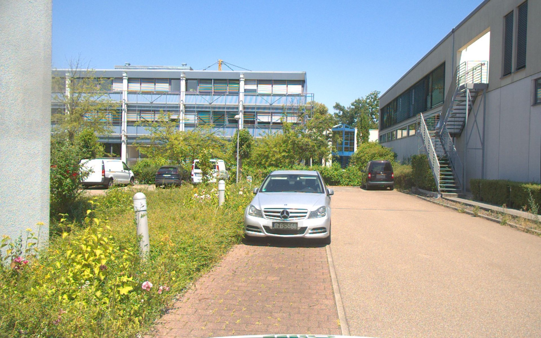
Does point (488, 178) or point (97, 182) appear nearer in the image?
point (488, 178)

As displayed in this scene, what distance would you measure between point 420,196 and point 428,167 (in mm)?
1550

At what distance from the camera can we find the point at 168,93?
46.5 meters

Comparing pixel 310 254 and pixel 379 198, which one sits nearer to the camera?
pixel 310 254

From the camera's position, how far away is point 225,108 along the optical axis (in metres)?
45.7

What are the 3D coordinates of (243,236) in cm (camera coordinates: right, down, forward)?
(-67, 141, 957)

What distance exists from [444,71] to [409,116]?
10.4 meters

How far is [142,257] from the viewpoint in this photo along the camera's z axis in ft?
16.2

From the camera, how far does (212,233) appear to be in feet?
25.7

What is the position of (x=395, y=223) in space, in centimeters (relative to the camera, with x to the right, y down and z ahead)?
(344, 155, 1296)

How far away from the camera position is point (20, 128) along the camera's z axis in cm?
924

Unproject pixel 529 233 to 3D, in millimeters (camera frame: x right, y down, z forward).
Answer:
(6333, 1597, 11339)

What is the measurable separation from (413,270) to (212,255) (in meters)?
3.12

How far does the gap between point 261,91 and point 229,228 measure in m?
37.8

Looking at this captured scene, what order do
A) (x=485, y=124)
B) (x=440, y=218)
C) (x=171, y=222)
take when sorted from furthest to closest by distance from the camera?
(x=485, y=124)
(x=440, y=218)
(x=171, y=222)

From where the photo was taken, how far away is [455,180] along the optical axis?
22360 mm

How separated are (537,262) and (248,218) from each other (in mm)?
5289

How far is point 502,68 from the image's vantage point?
20460 millimetres

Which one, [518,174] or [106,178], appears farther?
[106,178]

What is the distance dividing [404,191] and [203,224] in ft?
69.5

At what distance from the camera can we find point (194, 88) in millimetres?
53818

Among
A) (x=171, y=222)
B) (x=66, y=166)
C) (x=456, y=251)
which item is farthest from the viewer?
(x=66, y=166)

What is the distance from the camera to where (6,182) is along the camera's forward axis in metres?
8.88
